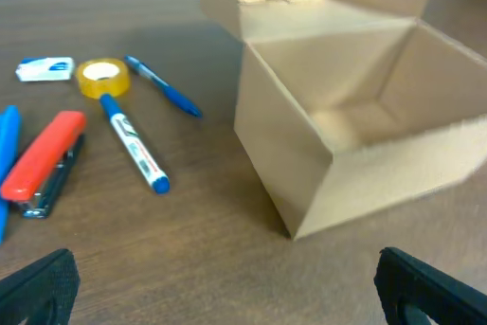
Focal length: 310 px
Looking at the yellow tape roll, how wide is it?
To fit around the yellow tape roll, the fingers should spread 54 mm.
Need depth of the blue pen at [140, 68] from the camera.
The blue pen at [140, 68] appears at a camera distance of 370 mm.
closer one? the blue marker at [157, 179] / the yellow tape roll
Checking the blue marker at [157, 179] against the yellow tape roll, the one with less depth is the blue marker.
